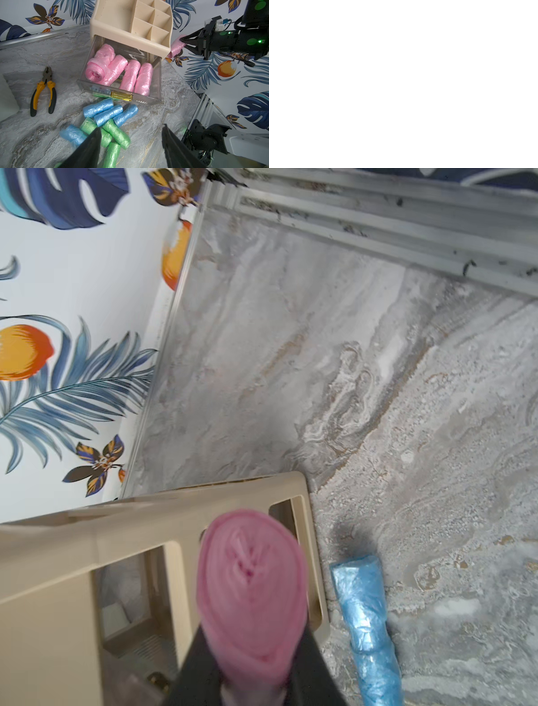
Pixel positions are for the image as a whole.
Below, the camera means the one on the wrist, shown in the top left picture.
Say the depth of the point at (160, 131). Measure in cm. 40.8 cm
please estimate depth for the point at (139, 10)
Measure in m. 0.258 m
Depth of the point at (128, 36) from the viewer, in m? 0.214 m
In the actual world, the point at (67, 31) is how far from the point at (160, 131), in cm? 62.5 cm
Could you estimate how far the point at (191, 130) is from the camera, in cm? 45.4 cm
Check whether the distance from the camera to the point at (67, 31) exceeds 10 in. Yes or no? yes
